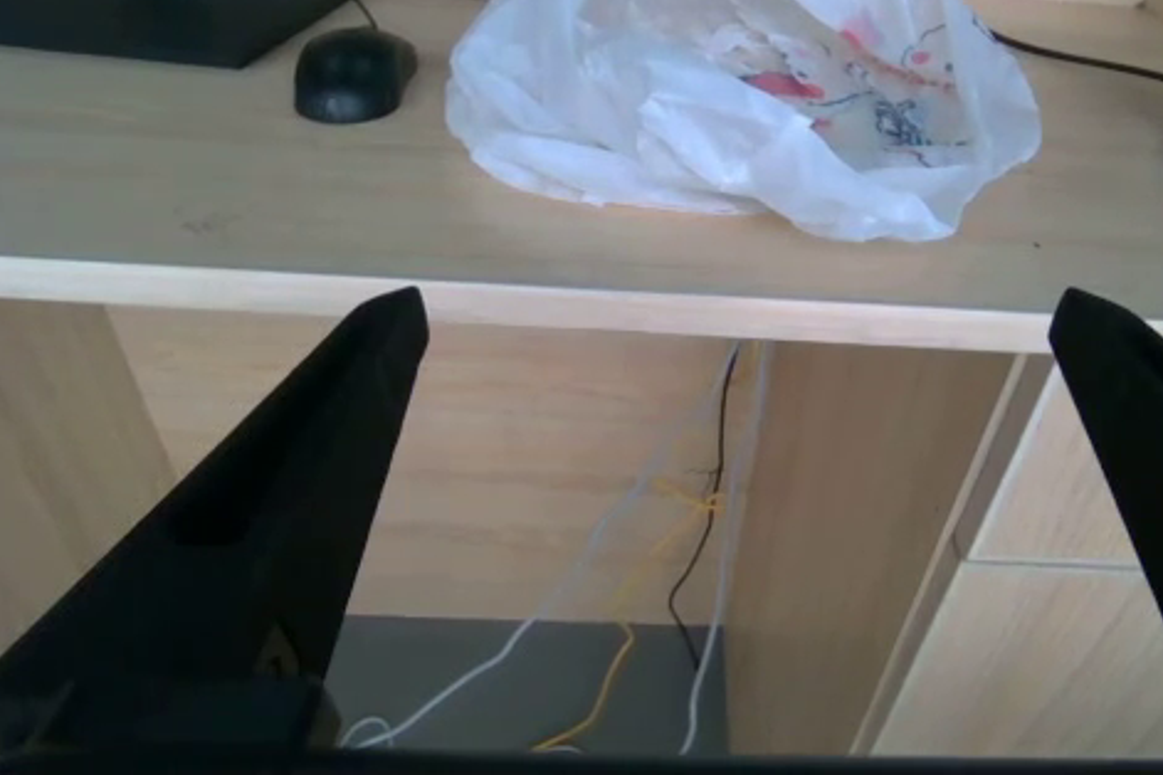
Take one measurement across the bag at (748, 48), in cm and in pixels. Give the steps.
Real size ≈ 29.4 cm
Opposite edges: (483, 11), (1029, 89)
Apparent size = √((1029 − 483)² + (89 − 11)²) = 552 px
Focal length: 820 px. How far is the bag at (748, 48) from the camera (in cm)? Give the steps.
Depth = focal length × real size / apparent size = 820 × 29.4 / 552 = 43.7 cm
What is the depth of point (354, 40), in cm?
42.9
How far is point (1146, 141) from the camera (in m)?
0.47
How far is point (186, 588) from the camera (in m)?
0.07
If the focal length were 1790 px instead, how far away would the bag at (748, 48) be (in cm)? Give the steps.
Depth = focal length × real size / apparent size = 1790 × 29.4 / 552 = 95.3 cm
